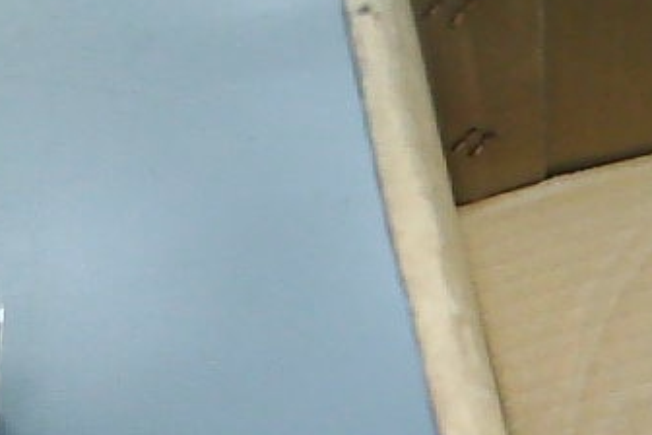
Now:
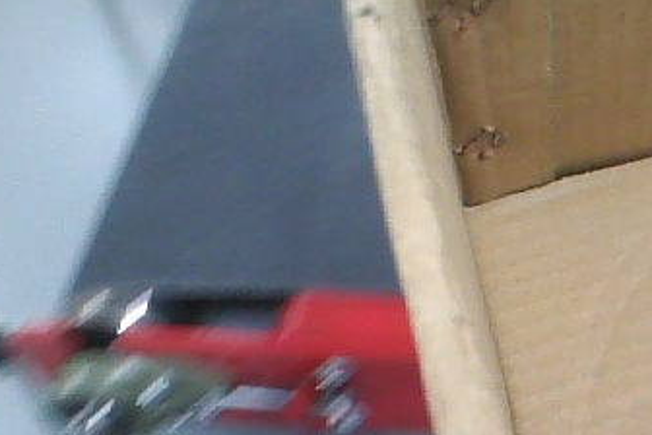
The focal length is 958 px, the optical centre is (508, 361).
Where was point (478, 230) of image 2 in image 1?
[468, 228]
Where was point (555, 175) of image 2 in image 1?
[546, 174]
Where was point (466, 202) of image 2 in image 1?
[457, 201]
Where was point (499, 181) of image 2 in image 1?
[489, 180]
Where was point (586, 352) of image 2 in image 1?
[569, 355]
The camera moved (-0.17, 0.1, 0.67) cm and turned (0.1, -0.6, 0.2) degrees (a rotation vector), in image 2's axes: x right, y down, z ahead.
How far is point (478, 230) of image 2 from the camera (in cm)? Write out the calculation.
Same point in image 1: (468, 228)
Lens distortion: small
Corrected for the turn = (468, 228) rotated by (-0.1, 0.6, -0.2) degrees = (478, 230)
Shift in x = 478 − 478 = 0 px, too small to triangulate
Depth by eye ≈ 32.1 cm
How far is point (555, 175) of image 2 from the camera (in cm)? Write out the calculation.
Same point in image 1: (546, 174)
Lens distortion: small
Corrected for the turn = (546, 174) rotated by (-0.1, 0.6, -0.2) degrees = (555, 175)
Shift in x = 555 − 555 = 0 px, too small to triangulate
Depth by eye ≈ 32.8 cm
